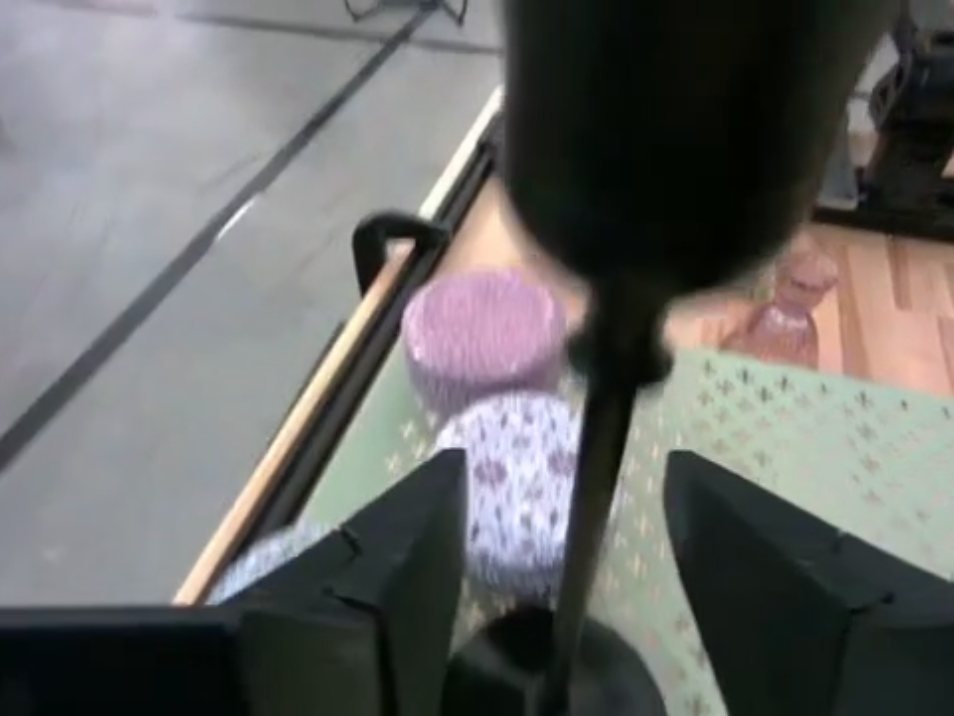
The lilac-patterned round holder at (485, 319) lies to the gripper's left.
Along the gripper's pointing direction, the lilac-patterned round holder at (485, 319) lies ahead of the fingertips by 13.3 cm.
